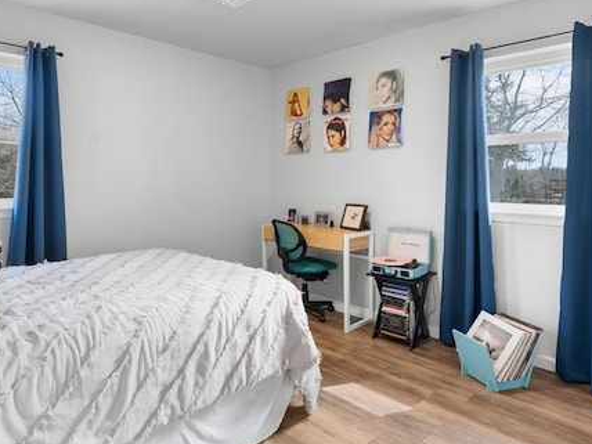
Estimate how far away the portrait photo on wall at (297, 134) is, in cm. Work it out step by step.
Edges: (297, 120), (297, 154)
Actual size: about 35.0 cm
Size in the image = 154 - 120 = 34 px
Focal length: about 420 px
Depth = focal length * actual size / size in the image = 420 * 35.0 / 34 = 432.4 cm
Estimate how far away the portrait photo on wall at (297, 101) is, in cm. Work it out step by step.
Edges: (297, 88), (297, 120)
Actual size: about 33.3 cm
Size in the image = 120 - 88 = 32 px
Depth = focal length * actual size / size in the image = 420 * 33.3 / 32 = 437.1 cm
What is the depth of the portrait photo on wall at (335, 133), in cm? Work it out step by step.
Edges: (337, 115), (337, 152)
Actual size: about 35.2 cm
Size in the image = 152 - 115 = 37 px
Depth = focal length * actual size / size in the image = 420 * 35.2 / 37 = 399.6 cm
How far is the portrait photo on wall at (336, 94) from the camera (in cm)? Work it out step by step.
Edges: (336, 79), (336, 114)
Actual size: about 33.2 cm
Size in the image = 114 - 79 = 35 px
Depth = focal length * actual size / size in the image = 420 * 33.2 / 35 = 398.4 cm
